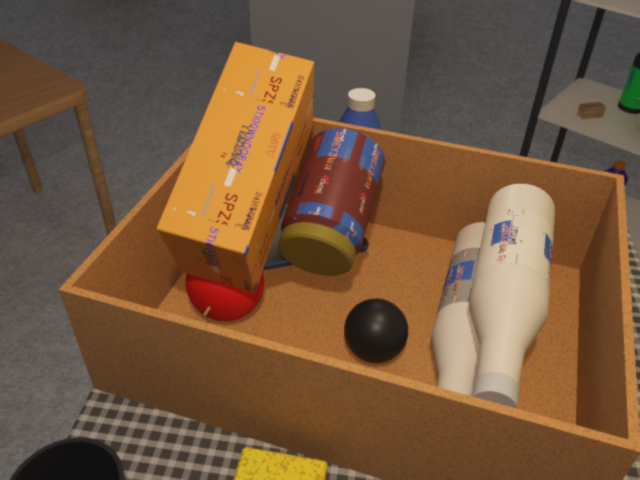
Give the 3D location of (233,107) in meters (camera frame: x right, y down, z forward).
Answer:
(-0.068, -0.104, 0.491)

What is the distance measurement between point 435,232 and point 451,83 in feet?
6.096

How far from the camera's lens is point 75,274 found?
0.471 meters

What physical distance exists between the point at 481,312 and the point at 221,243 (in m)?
0.202

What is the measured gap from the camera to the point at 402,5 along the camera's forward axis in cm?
156.7

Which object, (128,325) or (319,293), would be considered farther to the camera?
(319,293)

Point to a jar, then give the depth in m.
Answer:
[332,202], 0.528 m

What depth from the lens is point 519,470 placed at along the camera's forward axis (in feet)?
1.370

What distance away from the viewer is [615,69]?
99.65 inches

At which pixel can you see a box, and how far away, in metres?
(241,167), 0.472 metres

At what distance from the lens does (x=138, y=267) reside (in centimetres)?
55.2

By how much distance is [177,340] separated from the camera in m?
0.451

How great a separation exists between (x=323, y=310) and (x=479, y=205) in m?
0.196

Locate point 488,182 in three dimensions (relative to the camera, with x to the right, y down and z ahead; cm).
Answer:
(16.9, -5.8, 62.9)

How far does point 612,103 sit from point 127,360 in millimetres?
1568

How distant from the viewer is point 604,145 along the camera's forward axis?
2093 millimetres

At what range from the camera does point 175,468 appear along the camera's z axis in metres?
0.484

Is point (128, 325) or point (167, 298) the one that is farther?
point (167, 298)

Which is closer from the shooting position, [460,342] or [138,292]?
[460,342]
